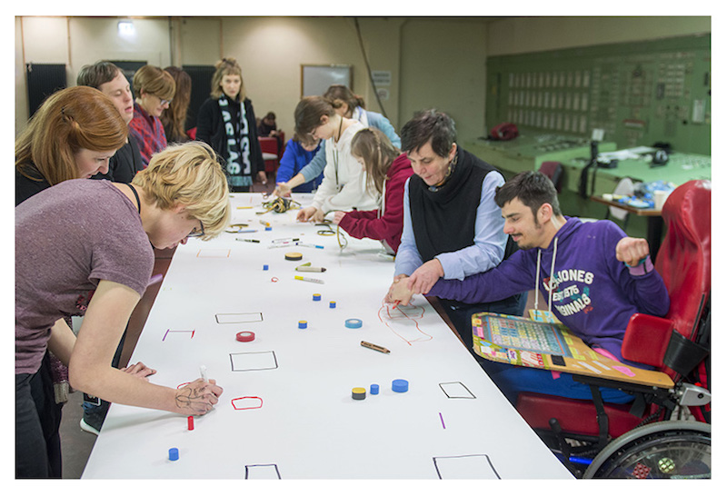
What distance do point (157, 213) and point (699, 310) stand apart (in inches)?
56.5

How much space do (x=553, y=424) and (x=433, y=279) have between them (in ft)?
2.04

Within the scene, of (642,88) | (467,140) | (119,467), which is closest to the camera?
(119,467)

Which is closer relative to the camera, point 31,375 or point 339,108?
point 31,375

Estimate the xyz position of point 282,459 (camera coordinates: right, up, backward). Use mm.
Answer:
(-173, -449, -1326)

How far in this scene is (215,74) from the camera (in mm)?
4855

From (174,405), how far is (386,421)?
500mm

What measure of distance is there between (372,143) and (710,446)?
6.25 feet

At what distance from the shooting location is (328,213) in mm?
3494

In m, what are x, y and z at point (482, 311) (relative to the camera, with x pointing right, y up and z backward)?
(0.46, -0.24, -2.41)

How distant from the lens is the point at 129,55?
8695mm

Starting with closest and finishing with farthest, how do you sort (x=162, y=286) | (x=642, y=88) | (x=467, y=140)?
(x=162, y=286), (x=642, y=88), (x=467, y=140)

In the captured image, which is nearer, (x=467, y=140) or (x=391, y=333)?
(x=391, y=333)

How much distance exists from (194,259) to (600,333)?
5.94 ft

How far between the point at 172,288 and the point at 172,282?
0.29 ft

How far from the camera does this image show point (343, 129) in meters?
3.64

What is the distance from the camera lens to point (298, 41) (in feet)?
31.4

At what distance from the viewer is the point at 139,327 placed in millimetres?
3141

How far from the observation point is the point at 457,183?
2.32 metres

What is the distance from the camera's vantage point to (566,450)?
1876mm

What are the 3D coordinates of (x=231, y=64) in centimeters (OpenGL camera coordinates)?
(-101, 140, -475)

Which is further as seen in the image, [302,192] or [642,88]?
[642,88]

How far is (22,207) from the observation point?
4.37 ft
